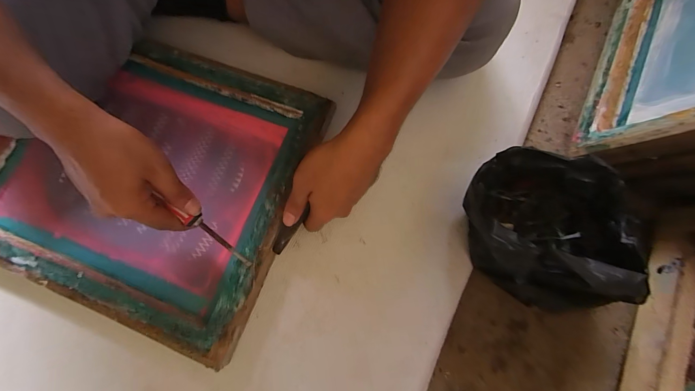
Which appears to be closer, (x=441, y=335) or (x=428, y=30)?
(x=428, y=30)

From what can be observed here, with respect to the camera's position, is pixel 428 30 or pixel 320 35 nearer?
pixel 428 30

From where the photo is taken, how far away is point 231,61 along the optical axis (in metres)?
0.49

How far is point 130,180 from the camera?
284 millimetres

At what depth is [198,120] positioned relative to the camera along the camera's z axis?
1.496 feet

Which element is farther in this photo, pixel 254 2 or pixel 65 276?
pixel 254 2

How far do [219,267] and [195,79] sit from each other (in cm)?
27.4

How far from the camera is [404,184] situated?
42.0 cm

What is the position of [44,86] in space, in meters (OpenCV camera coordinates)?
(-0.247, -0.089, 0.247)

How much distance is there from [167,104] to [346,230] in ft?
1.07

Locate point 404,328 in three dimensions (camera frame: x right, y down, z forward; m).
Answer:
(0.071, 0.167, 0.379)

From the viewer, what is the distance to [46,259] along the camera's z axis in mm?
378

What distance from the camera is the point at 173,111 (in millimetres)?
455

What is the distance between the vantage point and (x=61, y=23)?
339mm

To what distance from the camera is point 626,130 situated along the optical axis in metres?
0.36

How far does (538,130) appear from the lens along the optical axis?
17.89 inches

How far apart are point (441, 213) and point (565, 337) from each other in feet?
0.73

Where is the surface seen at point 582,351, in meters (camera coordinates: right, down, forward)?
(0.298, 0.198, 0.385)

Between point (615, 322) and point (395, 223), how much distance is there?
308 millimetres

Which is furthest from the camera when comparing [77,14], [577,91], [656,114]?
[577,91]

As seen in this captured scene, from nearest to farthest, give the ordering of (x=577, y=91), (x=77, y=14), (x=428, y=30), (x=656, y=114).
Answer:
1. (x=428, y=30)
2. (x=77, y=14)
3. (x=656, y=114)
4. (x=577, y=91)

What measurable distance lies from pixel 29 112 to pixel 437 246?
0.43m

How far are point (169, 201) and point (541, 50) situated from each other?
0.54m
